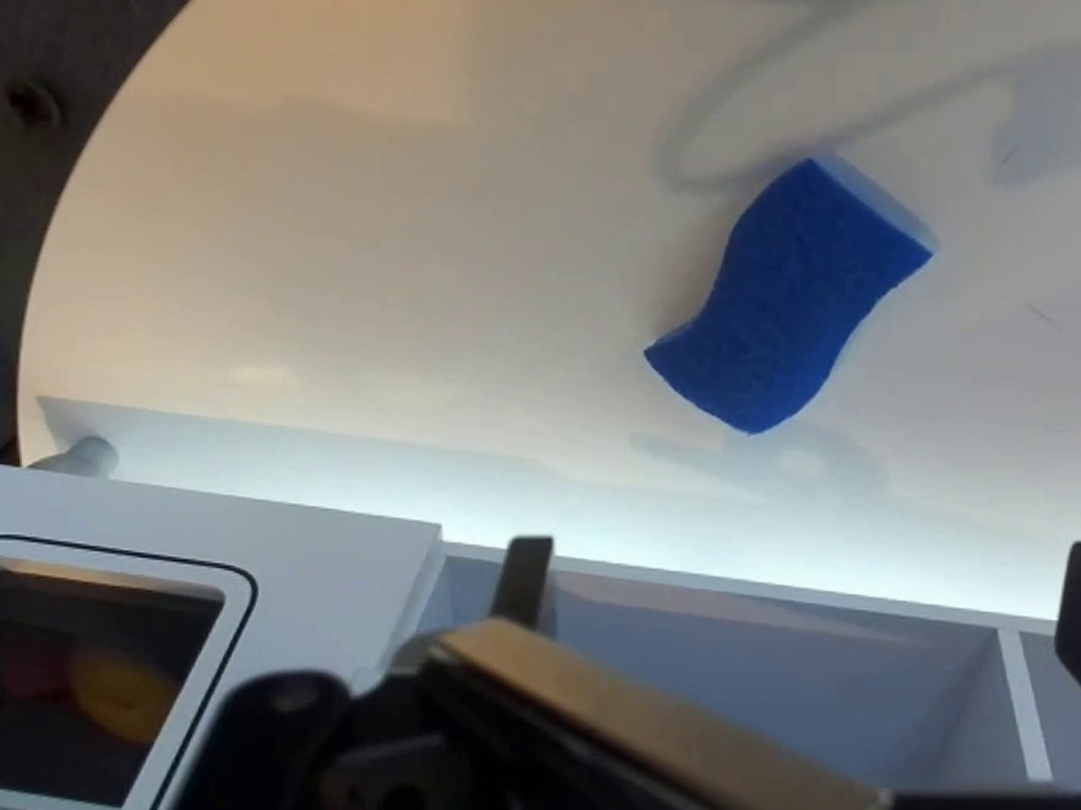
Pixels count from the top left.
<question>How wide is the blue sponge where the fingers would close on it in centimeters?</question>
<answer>Looks like 6.6 centimeters.</answer>
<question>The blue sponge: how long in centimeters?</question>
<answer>Probably 12.1 centimeters.</answer>
